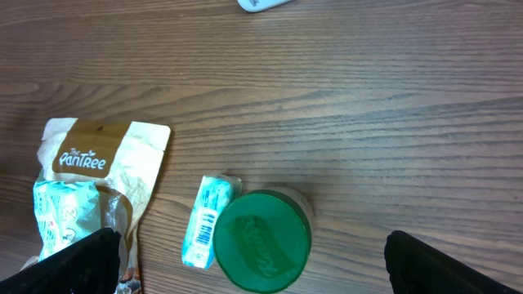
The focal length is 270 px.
> Suppose the gripper slides to the right. Is it moving away from the teal box at 207,220? Return JSON.
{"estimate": true}
> Is the green-lidded jar at a distance of more than 4 centimeters from the gripper's fingertips, in a straight line? Return JSON.
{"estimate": true}
